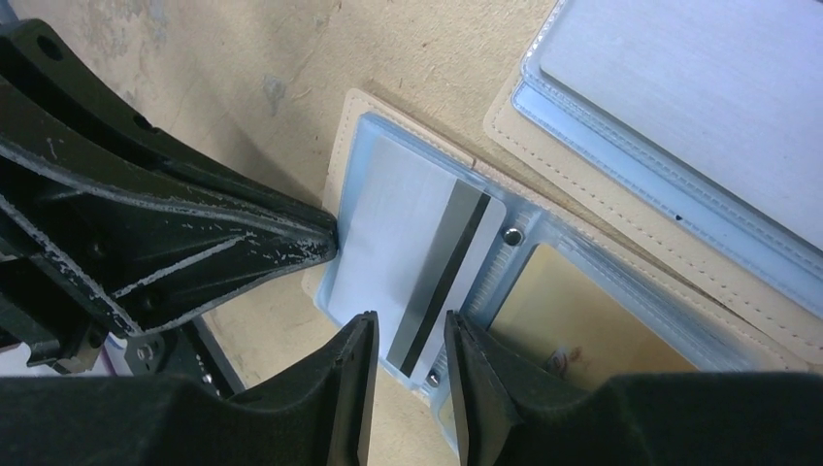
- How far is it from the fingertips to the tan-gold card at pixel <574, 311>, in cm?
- 5.4 cm.
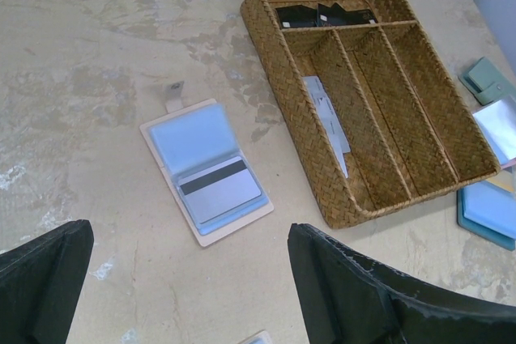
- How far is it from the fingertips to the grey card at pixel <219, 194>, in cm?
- 25.3 cm.
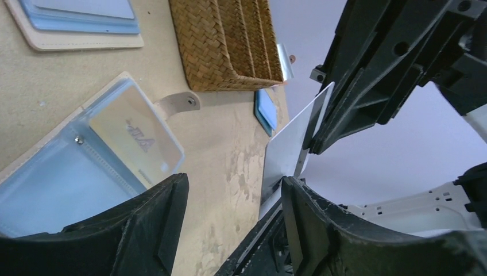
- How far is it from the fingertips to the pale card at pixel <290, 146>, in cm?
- 4.0 cm.
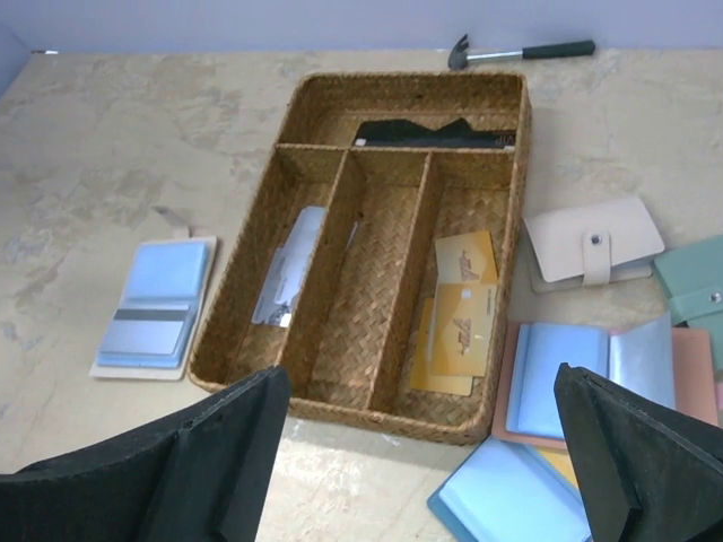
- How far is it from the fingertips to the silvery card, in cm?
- 38.1 cm.
